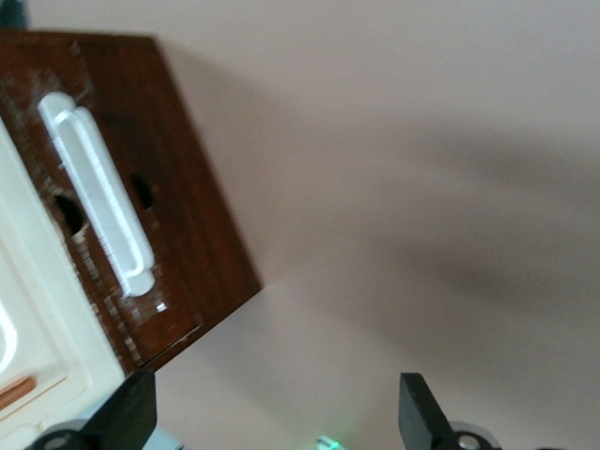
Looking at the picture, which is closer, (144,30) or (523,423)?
(523,423)

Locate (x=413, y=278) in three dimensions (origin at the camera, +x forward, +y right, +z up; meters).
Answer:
(0.437, 0.120, -0.057)

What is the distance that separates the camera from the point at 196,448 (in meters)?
0.876

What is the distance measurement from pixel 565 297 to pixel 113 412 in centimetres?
37.9

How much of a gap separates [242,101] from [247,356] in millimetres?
391

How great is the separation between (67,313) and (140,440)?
0.923 feet

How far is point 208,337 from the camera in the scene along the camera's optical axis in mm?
685

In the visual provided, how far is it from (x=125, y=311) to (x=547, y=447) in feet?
1.520

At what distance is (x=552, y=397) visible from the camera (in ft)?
1.321

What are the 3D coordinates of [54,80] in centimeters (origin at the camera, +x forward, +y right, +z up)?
(40.0, -23.6, 13.9)

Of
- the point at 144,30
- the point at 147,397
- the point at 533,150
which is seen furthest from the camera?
the point at 144,30

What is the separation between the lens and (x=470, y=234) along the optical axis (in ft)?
1.269

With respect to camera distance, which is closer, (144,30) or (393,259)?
(393,259)

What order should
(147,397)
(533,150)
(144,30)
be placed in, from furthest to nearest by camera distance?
(144,30), (533,150), (147,397)

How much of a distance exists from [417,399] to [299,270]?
1.299 feet

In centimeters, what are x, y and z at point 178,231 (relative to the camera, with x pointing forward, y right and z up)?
(47.8, -14.0, -0.7)

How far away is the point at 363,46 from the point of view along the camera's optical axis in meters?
0.372

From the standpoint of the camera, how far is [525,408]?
42.3cm

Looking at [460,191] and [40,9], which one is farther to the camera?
[40,9]

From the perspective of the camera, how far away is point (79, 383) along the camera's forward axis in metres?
0.367

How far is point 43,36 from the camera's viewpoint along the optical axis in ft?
1.307

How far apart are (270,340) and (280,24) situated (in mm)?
416

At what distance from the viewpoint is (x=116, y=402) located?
0.122m
